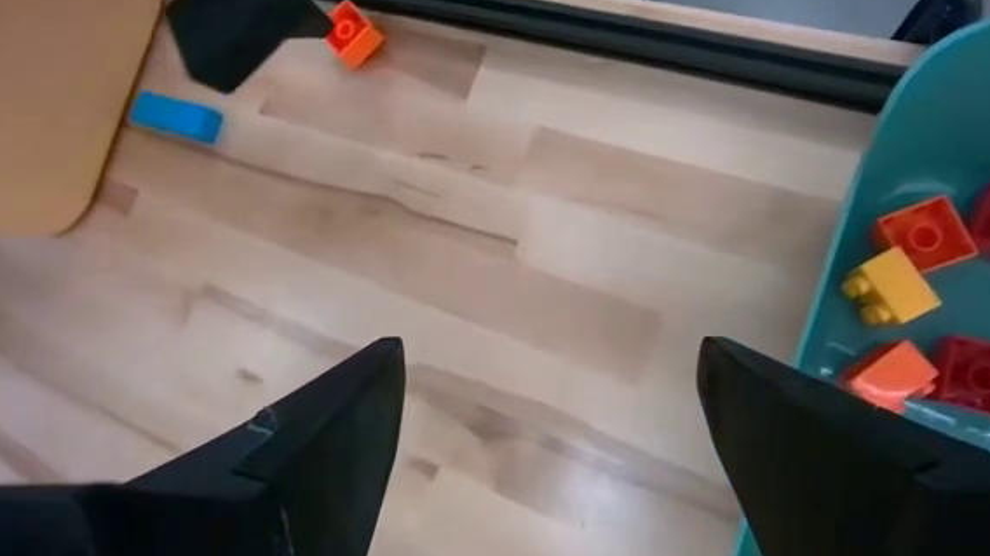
- would the small yellow block @ x=888, y=288 be more than 0.07 m across
(yes/no)
- No
- would the small orange-red cube block @ x=352, y=39 be more than 0.02 m across
(yes/no)
- Yes
- Estimate, in the real 3D scene, the distance from the small yellow block @ x=888, y=288 to the teal bin @ x=976, y=114. Roughly is fine.
- 0.08 m
